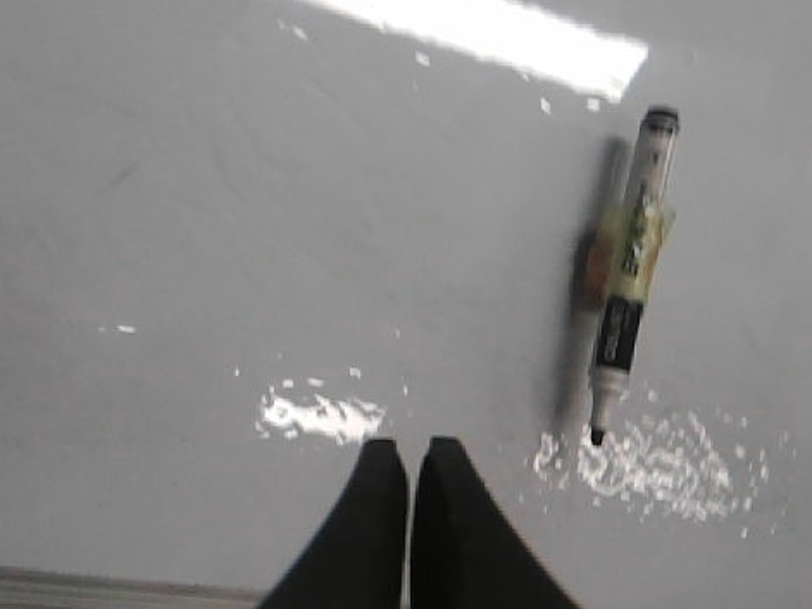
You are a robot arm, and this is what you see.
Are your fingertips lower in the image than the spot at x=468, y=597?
No.
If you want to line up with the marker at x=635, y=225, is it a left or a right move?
Right.
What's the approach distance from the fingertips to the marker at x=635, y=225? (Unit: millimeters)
Around 210 millimeters.
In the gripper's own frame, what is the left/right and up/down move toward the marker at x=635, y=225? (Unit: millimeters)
87 millimeters to the right and 30 millimeters down.
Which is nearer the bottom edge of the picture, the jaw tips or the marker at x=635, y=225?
The jaw tips.
